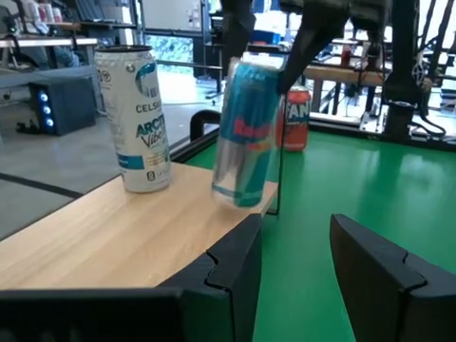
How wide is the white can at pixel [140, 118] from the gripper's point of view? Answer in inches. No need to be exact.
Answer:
2in
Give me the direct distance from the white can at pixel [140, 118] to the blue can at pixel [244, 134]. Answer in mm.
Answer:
122mm
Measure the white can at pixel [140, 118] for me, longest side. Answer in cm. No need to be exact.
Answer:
16cm
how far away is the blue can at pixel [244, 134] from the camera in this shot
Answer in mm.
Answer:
283mm
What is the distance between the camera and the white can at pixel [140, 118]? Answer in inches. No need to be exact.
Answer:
13in
